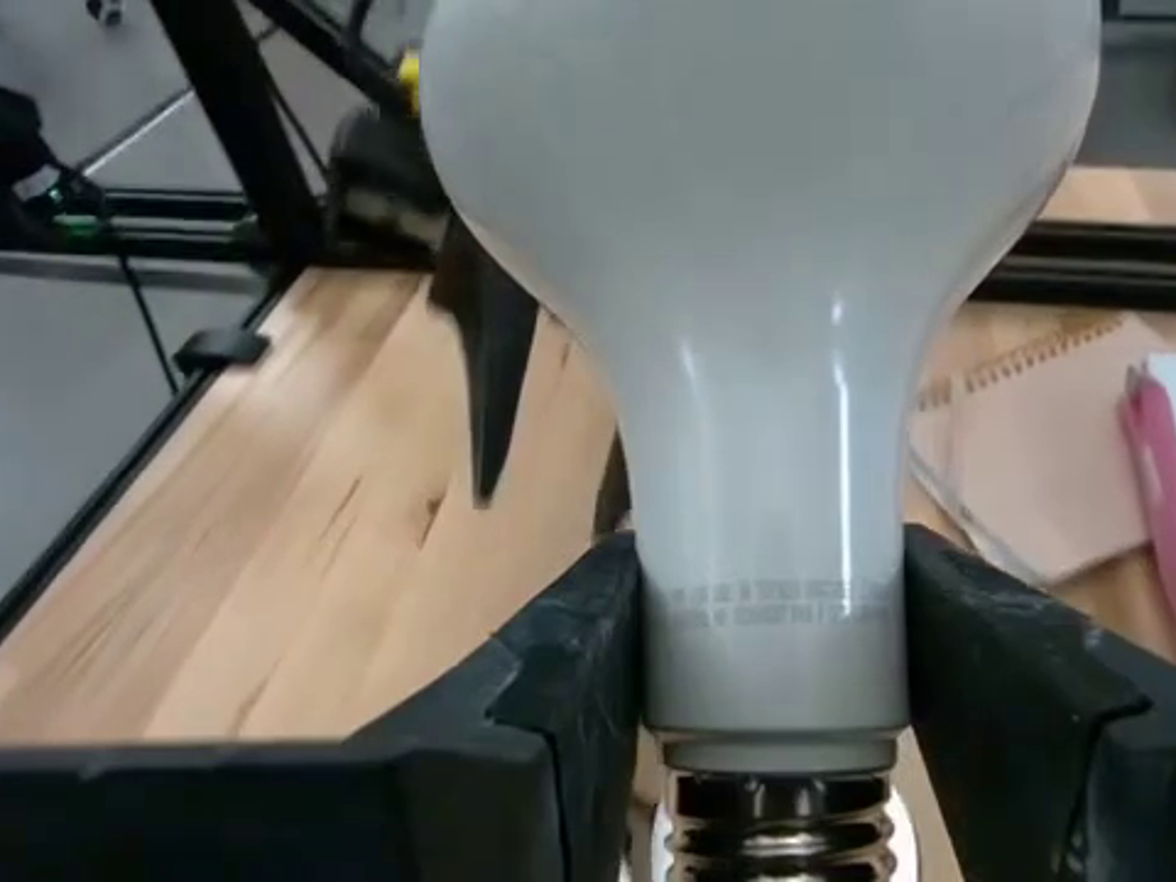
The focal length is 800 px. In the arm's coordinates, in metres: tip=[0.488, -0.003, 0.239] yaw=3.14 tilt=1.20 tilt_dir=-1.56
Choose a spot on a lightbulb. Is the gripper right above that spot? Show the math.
Lightbulb: at (755, 295)
Going straight down, the gripper lands at: (765, 578)
Offset right in the picture: about -0.002 m
Offset up in the picture: about 0.008 m
Picture right, in the arm's axes = (cos(yaw), sin(yaw)) = (cos(3.14), sin(3.14)) = (-1.000, 0.002)
Picture up, in the arm's axes = (-sin(yaw), cos(yaw)) = (-0.002, -1.000)
Move = offset right * picture right + offset up * picture up = -0.002 * (-1.000, 0.002) + 0.008 * (-0.002, -1.000) = (0.002, -0.008) m
New position = tip + move = (0.488, -0.003) + (0.002, -0.008) = (0.490, -0.011) m
Distance to move = sqrt(0.002^2 + (-0.008)^2) = 0.008 m
Lined up (within 0.02 m)? 0.008 < 0.02, so yes
